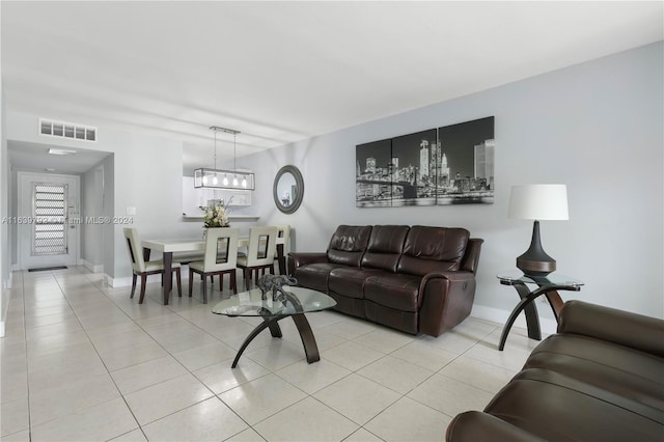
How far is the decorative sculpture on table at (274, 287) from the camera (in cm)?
259.2
